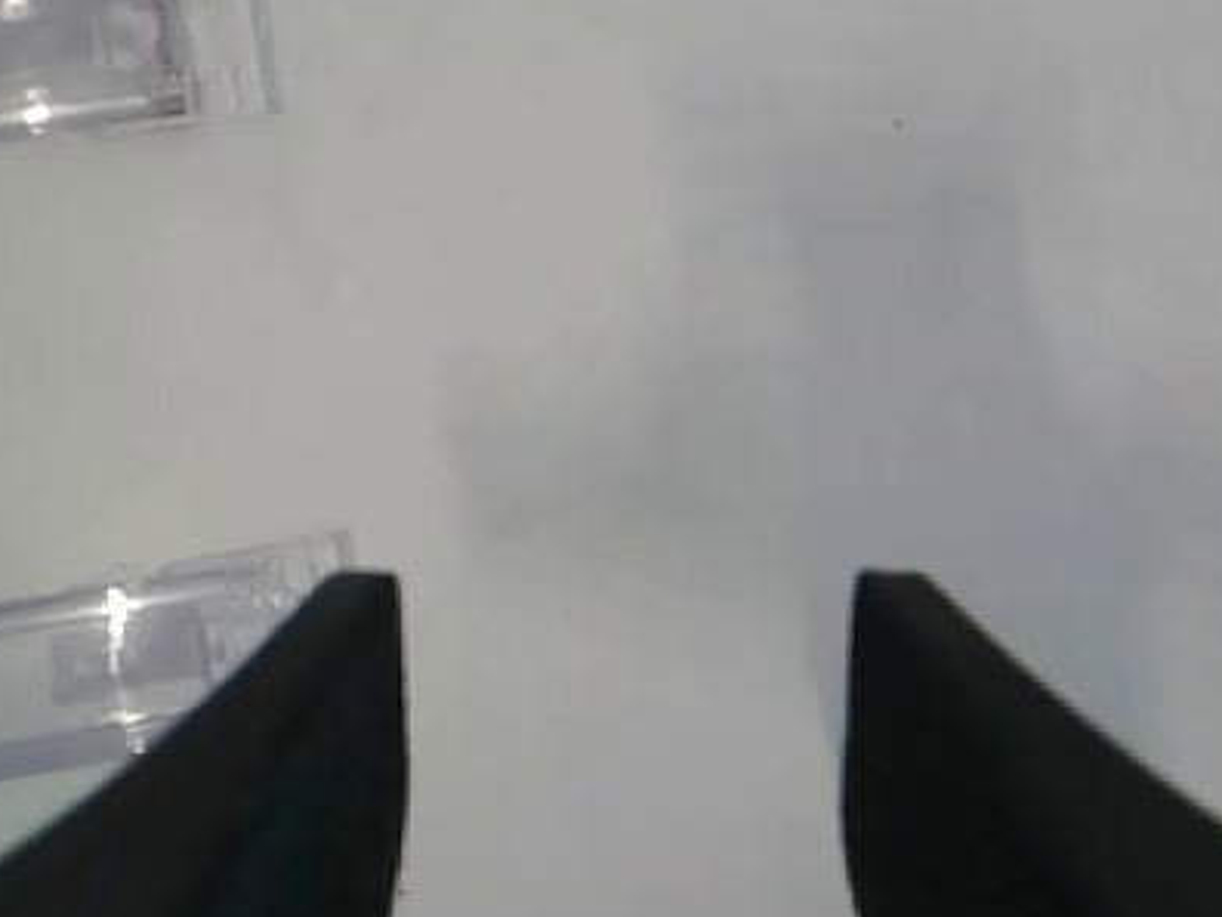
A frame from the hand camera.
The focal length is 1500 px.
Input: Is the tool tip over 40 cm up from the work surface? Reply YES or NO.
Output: NO.
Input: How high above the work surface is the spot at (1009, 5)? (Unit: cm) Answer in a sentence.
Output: Its height is 0.0 cm.
